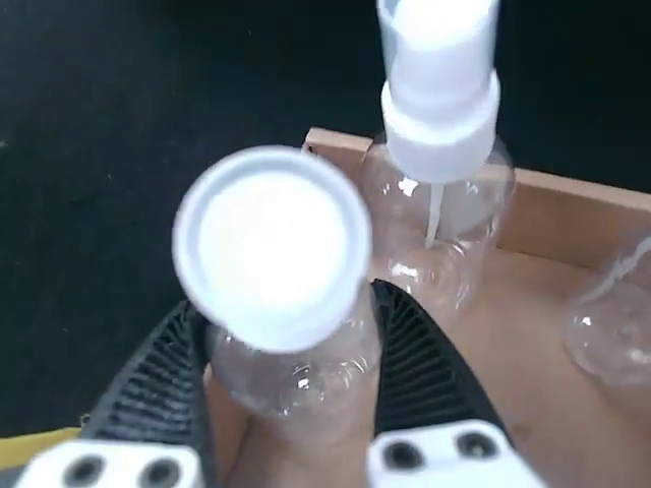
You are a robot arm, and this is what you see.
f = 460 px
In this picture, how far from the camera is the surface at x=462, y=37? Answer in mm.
It's roughly 80 millimeters from the lens.
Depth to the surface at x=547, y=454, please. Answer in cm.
I'd estimate 16.4 centimeters.
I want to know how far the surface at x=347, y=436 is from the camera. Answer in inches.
Estimated at 7.1 inches.
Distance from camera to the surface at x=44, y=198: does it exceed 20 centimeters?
Yes
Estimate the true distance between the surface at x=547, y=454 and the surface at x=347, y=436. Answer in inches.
Estimated: 2.8 inches.
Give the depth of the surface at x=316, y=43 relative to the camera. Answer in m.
It's 0.260 meters away.
